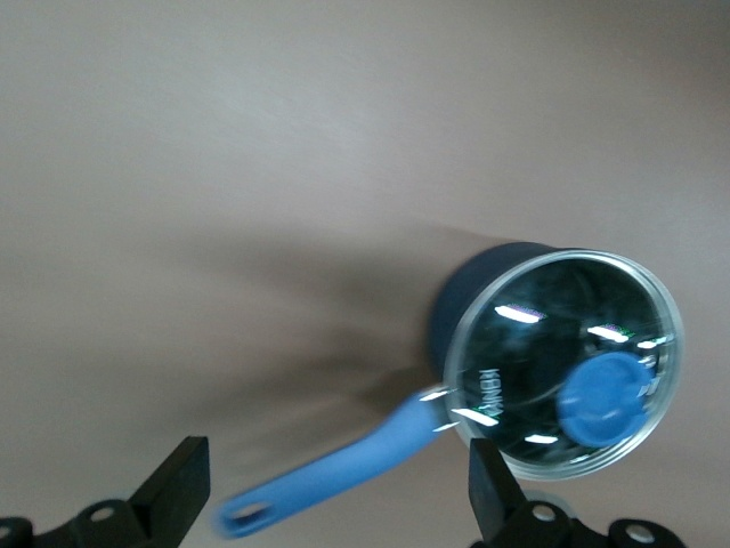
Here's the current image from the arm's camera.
### Describe the move, relative to the hand, that would put the fingertips at the pot at <536, 343>. Report lengths in millimeters. Roughly is fine. Tell me briefly.
I'd say 128 millimeters right, 5 millimeters up and 146 millimeters forward.

